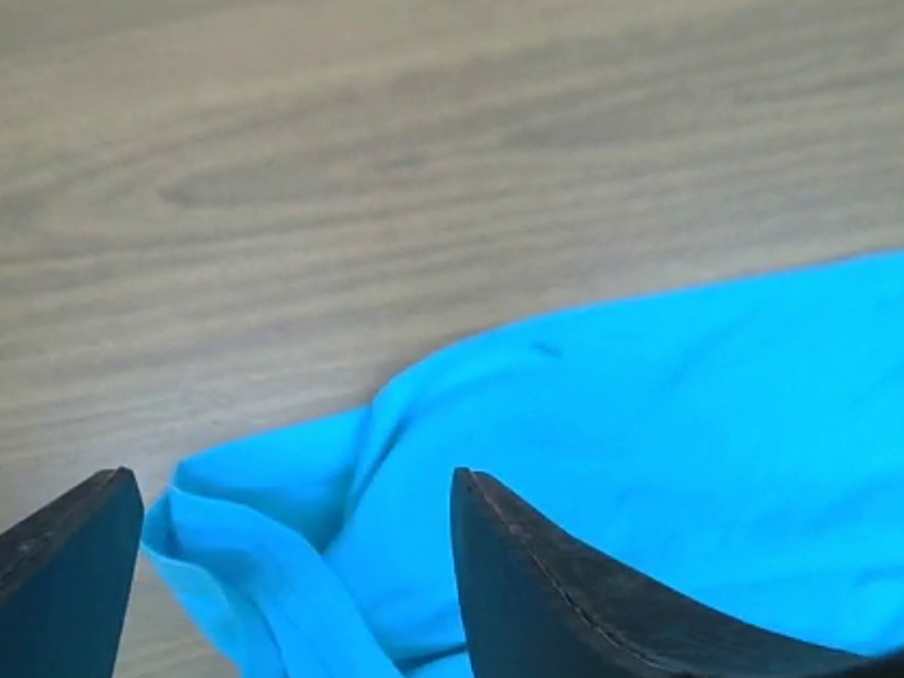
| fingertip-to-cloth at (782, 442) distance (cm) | 18.1 |
